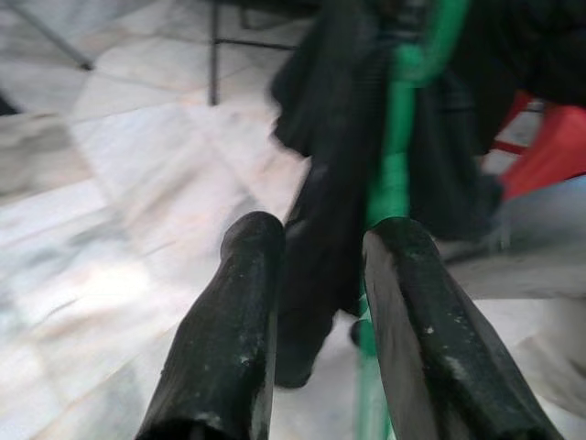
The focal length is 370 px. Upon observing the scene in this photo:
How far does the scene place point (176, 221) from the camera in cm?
90.1

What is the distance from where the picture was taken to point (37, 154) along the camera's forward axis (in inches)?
38.17

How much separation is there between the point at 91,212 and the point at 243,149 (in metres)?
0.415

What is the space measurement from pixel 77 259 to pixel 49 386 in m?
0.267

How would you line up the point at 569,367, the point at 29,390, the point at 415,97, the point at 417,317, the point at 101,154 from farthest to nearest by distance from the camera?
the point at 101,154 > the point at 569,367 > the point at 29,390 > the point at 415,97 > the point at 417,317

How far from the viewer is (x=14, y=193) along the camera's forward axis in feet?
2.982

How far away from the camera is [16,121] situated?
102.0cm

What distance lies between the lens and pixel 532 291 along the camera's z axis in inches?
13.56

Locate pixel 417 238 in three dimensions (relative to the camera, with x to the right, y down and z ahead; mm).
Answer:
(28, 4, 82)

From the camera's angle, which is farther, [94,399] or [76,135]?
[76,135]

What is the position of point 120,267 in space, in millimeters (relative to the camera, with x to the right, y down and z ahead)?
(-390, 102, 838)

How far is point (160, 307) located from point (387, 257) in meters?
0.801

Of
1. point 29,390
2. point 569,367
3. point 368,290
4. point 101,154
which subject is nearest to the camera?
point 368,290

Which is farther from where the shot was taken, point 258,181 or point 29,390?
point 258,181

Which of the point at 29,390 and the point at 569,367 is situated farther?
the point at 569,367

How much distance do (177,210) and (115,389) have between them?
41.2 centimetres

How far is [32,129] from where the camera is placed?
3.308ft

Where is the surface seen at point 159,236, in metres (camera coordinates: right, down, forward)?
(-0.315, 0.035, 0.880)

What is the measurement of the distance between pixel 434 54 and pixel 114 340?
0.817 meters

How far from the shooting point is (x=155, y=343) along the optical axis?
762 mm

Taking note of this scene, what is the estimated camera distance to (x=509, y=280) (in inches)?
13.77

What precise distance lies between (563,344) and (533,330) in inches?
2.94

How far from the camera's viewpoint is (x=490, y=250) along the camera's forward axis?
1.140 feet
